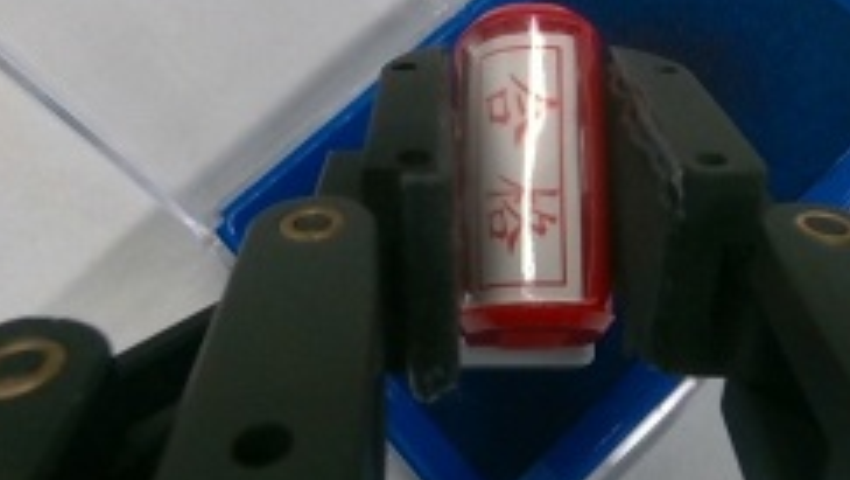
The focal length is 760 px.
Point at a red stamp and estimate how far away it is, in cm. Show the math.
Pixel: (529, 176)
Edges: (526, 4), (536, 347)
Size in the image = √((536 - 526)² + (347 - 4)²) = 343 px
True size ≈ 4.8 cm
Distance from the camera = focal length × true size / size in the image = 760 × 4.8 / 343 = 10.6 cm
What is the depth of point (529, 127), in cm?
10.4
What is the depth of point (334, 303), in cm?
6.8
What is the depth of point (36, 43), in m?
0.18
